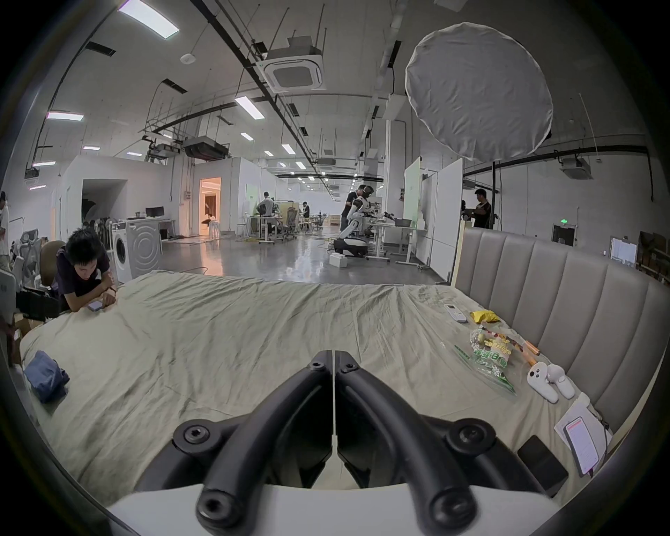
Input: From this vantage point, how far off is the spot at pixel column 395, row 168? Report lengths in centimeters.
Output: 527.7 cm or so.
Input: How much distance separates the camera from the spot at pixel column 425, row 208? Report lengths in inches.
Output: Estimated at 140.9 in.
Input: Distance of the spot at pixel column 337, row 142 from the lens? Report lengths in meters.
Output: Its depth is about 6.876 m.
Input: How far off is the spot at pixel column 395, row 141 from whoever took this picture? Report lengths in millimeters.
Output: About 5075 mm.
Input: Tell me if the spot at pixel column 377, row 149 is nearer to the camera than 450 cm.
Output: no
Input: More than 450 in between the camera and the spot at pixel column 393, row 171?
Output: no
